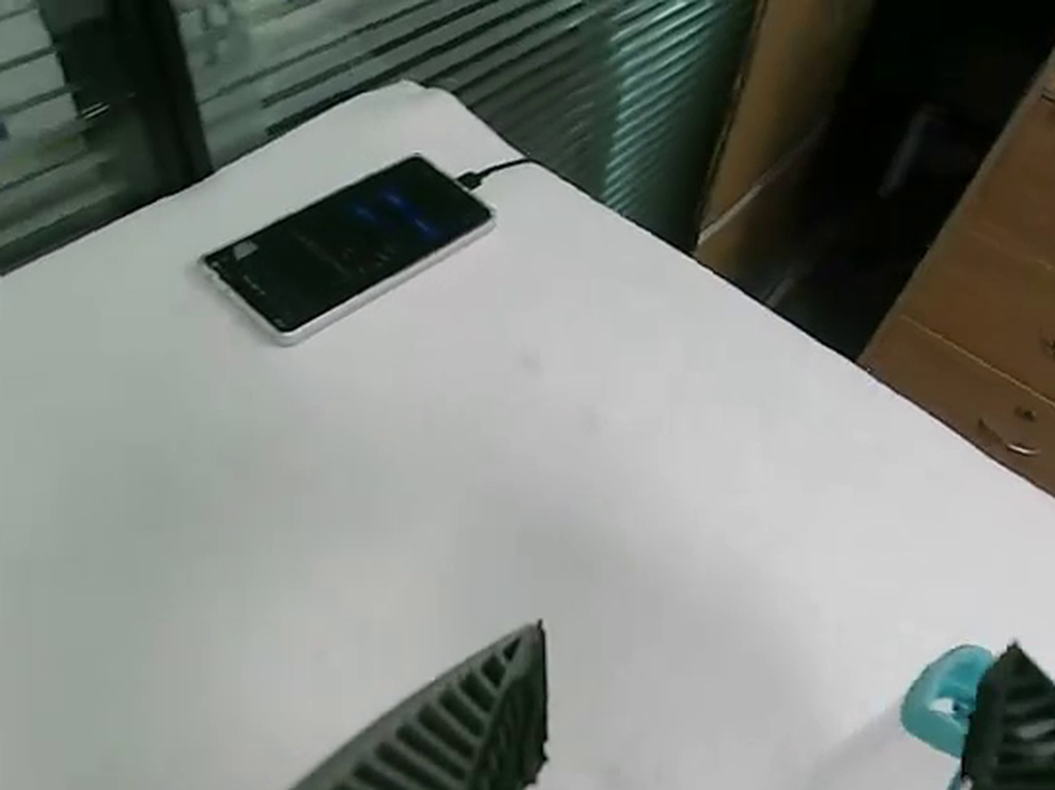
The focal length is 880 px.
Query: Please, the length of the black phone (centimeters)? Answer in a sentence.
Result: Measured along its longest side, the black phone is about 13.4 centimetres.
